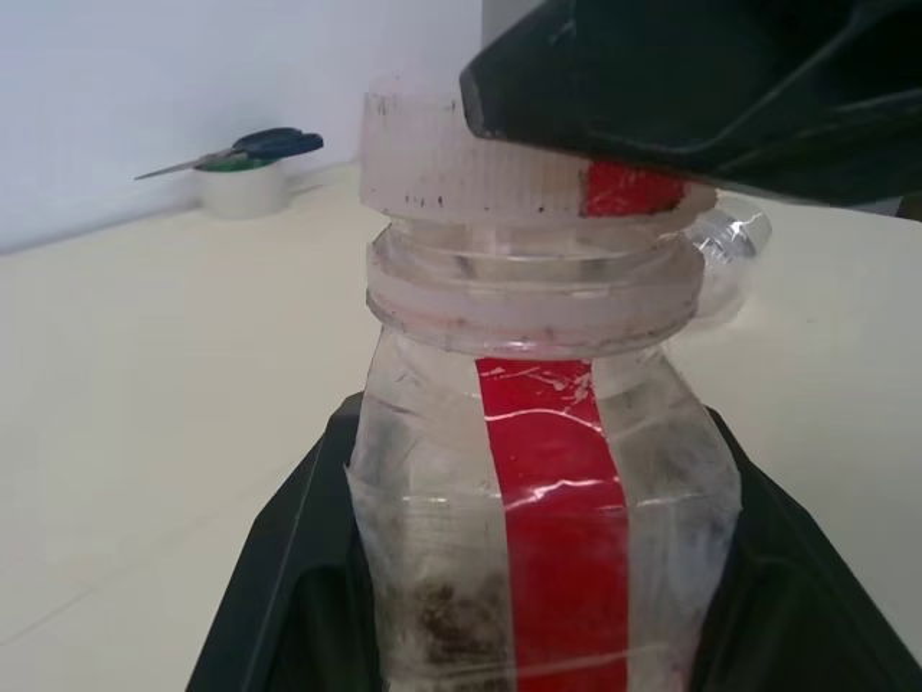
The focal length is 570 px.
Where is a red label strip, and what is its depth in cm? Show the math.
Position in the image: (562, 490)
Edges: (508, 530), (625, 516)
Span in pixels = √((625 - 508)² + (530 - 516)²) = 118 px
Actual span ≈ 1.2 cm
Depth = focal length × actual span / span in pixels = 570 × 1.2 / 118 = 5.8 cm
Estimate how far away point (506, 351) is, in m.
0.061
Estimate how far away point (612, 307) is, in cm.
6.0
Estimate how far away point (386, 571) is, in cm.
6.2
